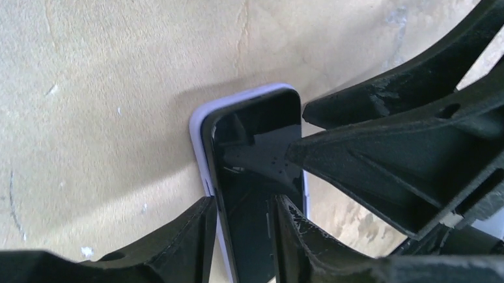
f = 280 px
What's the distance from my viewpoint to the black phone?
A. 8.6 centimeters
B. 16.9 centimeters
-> B. 16.9 centimeters
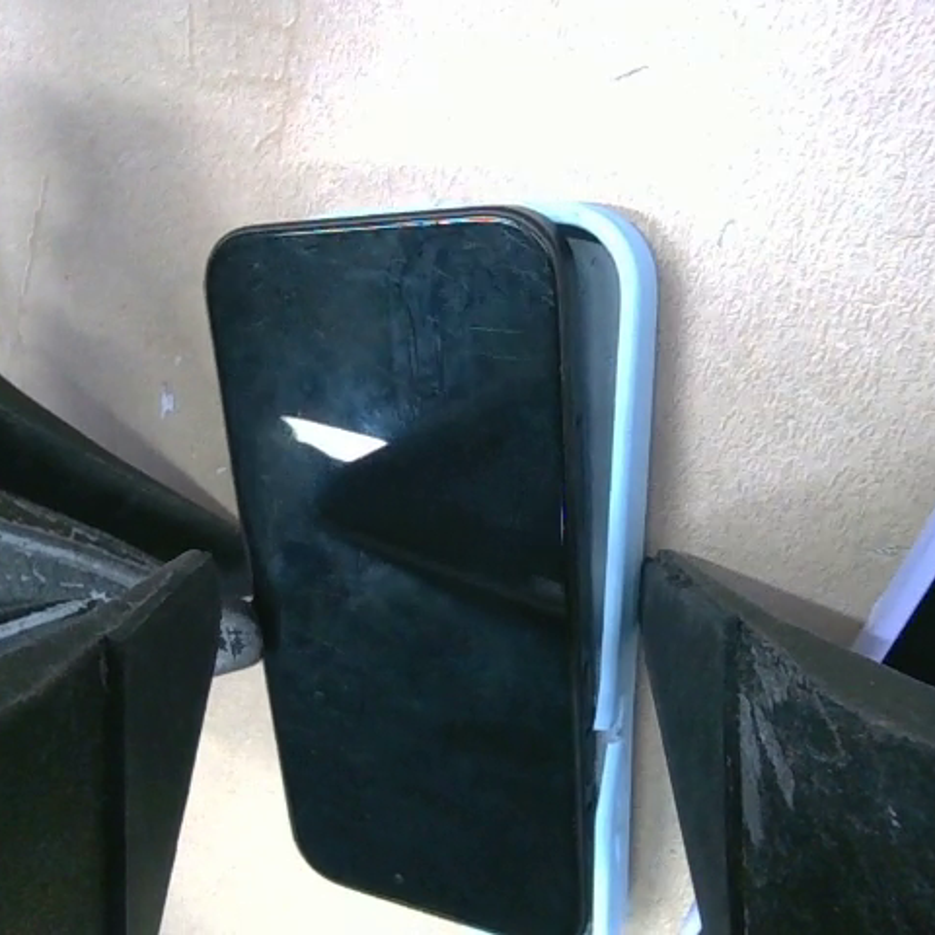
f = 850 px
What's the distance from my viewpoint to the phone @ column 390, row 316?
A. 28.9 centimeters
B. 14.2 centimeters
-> B. 14.2 centimeters
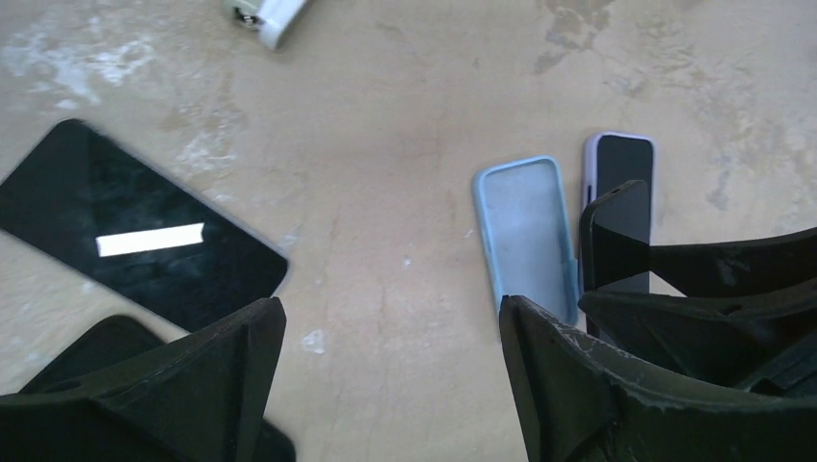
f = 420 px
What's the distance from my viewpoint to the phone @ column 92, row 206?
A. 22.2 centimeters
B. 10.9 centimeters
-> A. 22.2 centimeters
